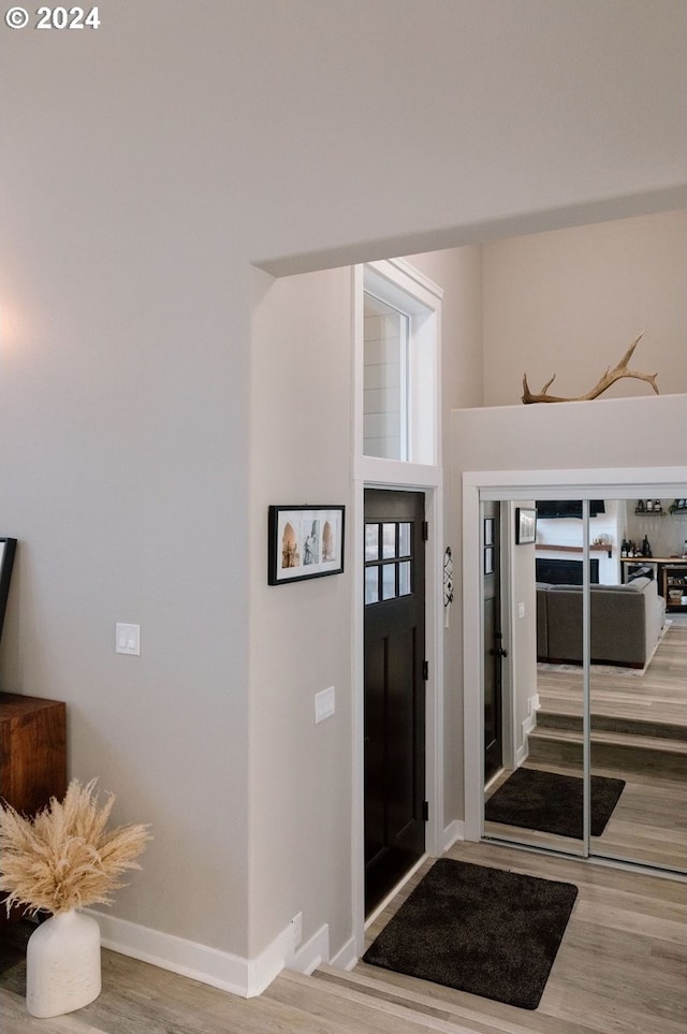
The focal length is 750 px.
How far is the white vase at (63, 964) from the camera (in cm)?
216.6
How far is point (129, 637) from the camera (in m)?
2.562
